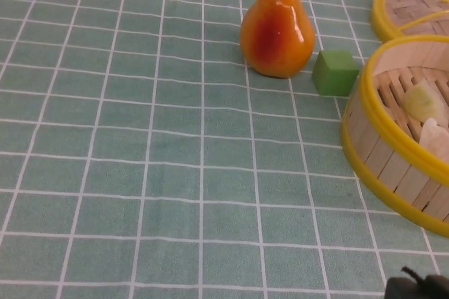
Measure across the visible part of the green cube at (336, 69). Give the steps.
True size ≈ 4.7 cm
Opposite edges: (336, 50), (336, 95)
Size in the image = 95 - 50 = 45 px
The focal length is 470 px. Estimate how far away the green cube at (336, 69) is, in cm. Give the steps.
Depth = focal length · true size / size in the image = 470 · 4.7 / 45 = 49.1 cm
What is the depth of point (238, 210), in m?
0.393
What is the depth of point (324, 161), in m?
0.444
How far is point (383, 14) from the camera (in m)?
0.596
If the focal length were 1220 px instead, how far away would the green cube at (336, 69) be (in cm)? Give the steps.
Depth = focal length · true size / size in the image = 1220 · 4.7 / 45 = 127.4 cm
